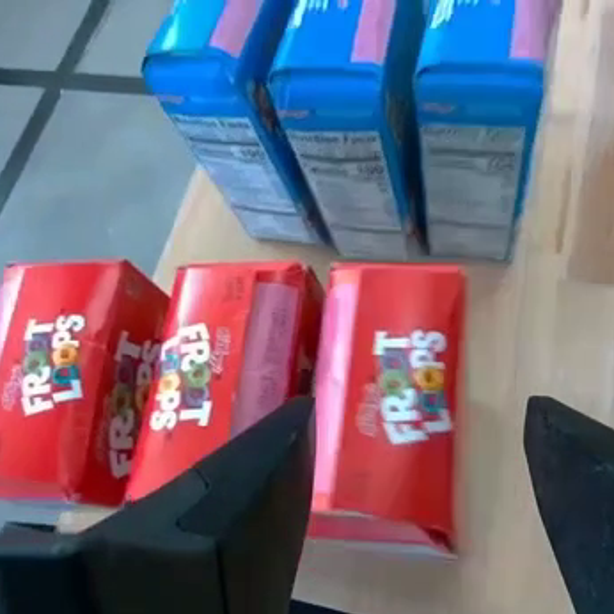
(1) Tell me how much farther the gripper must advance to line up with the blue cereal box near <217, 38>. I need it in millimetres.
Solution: Roughly 121 millimetres
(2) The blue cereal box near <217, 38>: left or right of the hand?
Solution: Left
